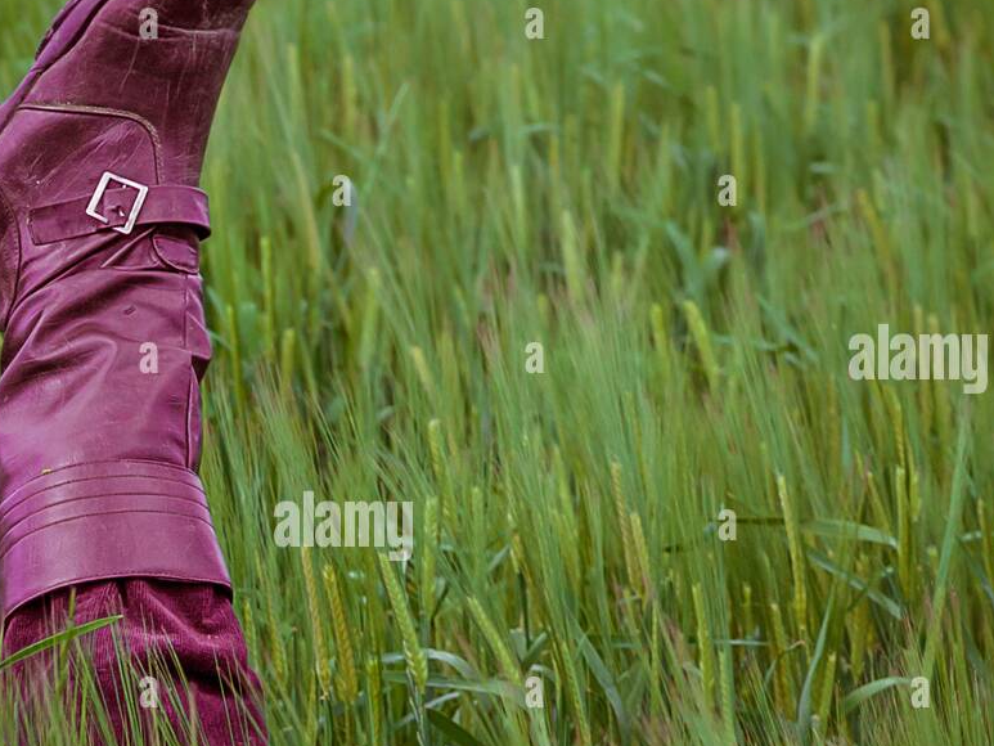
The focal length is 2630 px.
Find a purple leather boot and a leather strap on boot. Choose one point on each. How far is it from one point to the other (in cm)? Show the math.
Purple leather boot: pixel (100, 260), depth ≈ 144.0 cm
Leather strap on boot: pixel (121, 210), depth ≈ 144.7 cm
Gap in the image plane ≈ 3.0 cm
Depth gap = 144.7 - 144.0 = 0.7 cm
Total distance = √(gap in the image plane² + depth gap²) = √(3.0² + 0.7²) = 3.1 cm
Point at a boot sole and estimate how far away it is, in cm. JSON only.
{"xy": [49, 54], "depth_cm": 148.9}
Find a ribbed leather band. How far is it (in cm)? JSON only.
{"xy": [103, 530], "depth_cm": 134.3}
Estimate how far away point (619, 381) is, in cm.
154.8
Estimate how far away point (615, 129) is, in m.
1.927
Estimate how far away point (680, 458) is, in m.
1.517
